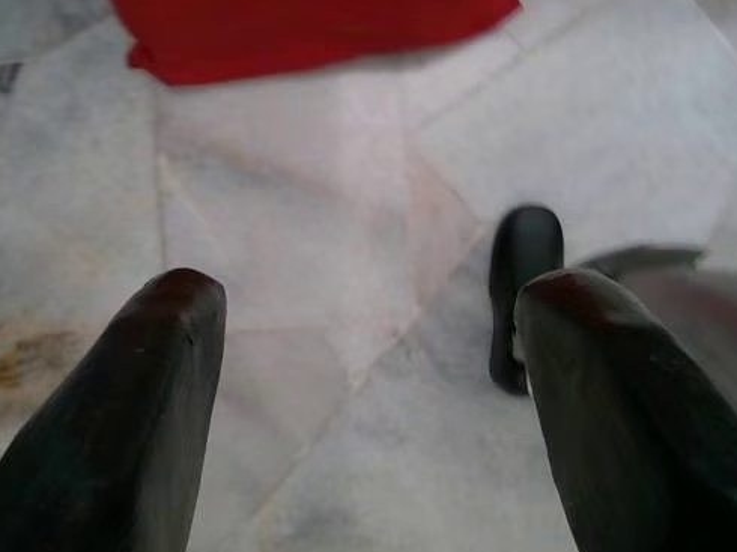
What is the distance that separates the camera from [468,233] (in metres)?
0.63

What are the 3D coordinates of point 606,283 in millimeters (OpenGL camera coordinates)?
(35, -1, -91)

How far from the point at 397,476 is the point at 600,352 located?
621mm

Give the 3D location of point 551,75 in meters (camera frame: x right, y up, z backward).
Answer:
(0.182, 0.200, -0.614)

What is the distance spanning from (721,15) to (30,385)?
82.3 centimetres

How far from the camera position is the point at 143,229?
2.117 ft

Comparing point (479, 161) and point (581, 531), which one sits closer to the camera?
point (581, 531)

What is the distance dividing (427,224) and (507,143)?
0.11 metres

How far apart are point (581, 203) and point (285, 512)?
456 millimetres

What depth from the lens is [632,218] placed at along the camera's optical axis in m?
0.63

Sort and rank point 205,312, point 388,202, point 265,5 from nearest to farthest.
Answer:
point 205,312
point 265,5
point 388,202

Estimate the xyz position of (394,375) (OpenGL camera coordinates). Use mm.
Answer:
(27, -105, -649)

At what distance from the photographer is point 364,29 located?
0.55m

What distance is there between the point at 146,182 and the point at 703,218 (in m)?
0.57

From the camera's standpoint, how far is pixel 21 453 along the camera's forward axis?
0.191 ft

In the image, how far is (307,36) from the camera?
0.55 m

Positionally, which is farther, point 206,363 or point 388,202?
point 388,202

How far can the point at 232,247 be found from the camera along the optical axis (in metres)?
0.64

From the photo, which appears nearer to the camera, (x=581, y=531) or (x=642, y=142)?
(x=581, y=531)

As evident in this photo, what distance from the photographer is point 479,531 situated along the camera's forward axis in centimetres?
66.6

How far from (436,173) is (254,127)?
0.642ft

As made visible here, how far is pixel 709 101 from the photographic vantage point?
61.4 cm

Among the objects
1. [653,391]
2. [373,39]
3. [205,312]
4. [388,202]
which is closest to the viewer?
[653,391]
